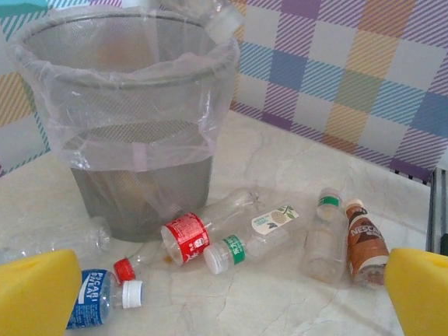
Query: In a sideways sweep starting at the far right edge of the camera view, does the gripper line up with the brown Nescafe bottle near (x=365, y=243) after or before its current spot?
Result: Before
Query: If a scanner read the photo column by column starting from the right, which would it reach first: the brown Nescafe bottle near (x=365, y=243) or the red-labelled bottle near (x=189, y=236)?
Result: The brown Nescafe bottle
